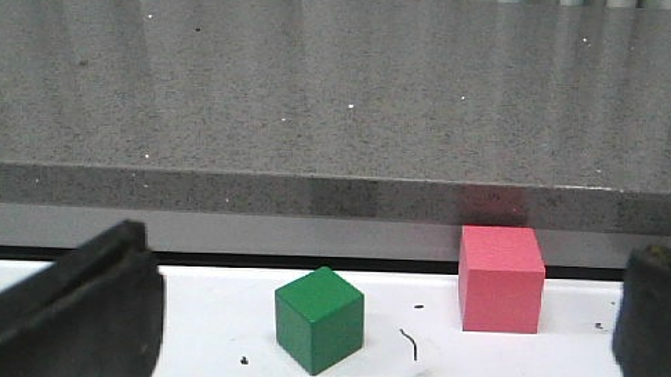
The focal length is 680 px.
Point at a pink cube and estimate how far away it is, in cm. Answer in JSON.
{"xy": [500, 276], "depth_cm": 51.1}
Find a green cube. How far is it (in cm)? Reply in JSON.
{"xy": [319, 319], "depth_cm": 47.0}
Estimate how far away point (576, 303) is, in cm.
57.2
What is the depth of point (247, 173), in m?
0.56
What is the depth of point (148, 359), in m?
0.10
